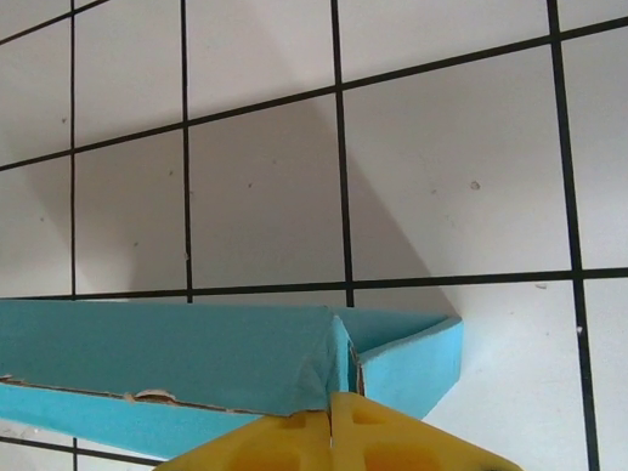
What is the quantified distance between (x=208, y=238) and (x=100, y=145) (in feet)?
0.37

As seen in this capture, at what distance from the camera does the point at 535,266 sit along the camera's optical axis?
0.20 metres

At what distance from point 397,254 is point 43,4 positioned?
12.88 inches

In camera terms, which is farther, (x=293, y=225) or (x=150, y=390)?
(x=293, y=225)

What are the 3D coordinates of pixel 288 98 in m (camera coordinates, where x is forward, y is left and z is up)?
(0.258, 0.014, 0.073)

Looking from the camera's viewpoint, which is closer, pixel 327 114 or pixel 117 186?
pixel 327 114

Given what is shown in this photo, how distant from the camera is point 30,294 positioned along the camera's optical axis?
34.2cm

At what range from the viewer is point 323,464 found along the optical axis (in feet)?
0.21

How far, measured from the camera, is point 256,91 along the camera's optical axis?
0.27 metres

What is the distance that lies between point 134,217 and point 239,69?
0.370ft

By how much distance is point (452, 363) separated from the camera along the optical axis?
0.653ft

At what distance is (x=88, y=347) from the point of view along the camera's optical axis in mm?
124

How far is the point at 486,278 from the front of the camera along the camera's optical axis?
0.21m

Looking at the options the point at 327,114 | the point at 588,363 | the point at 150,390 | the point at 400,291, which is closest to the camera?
the point at 150,390

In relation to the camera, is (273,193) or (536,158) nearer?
(536,158)

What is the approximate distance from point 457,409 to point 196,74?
0.761 ft

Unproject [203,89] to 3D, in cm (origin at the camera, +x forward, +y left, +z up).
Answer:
(28.5, 6.5, 8.6)

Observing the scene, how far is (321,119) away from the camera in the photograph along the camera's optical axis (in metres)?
0.25

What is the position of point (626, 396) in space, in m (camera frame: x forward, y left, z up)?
(0.181, -0.121, -0.062)

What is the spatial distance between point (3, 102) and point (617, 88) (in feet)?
1.33

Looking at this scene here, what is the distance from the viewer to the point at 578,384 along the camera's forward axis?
0.618 ft

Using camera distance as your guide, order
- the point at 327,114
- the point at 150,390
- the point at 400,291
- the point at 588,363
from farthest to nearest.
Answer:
1. the point at 327,114
2. the point at 400,291
3. the point at 588,363
4. the point at 150,390
